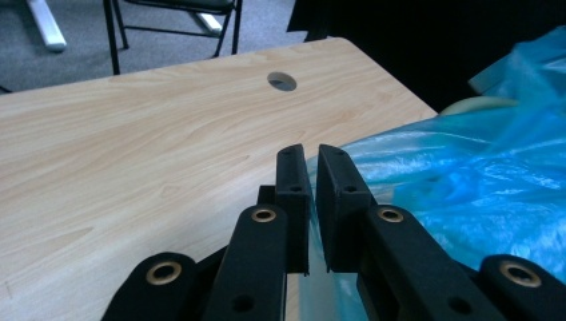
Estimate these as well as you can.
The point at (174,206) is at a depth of 289 mm.
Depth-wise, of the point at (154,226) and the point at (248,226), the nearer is the point at (248,226).
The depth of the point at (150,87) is 382 mm.
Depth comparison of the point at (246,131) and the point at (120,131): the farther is the point at (246,131).
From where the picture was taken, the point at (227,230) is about 289 mm away.
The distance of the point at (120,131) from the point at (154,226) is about 126 mm.
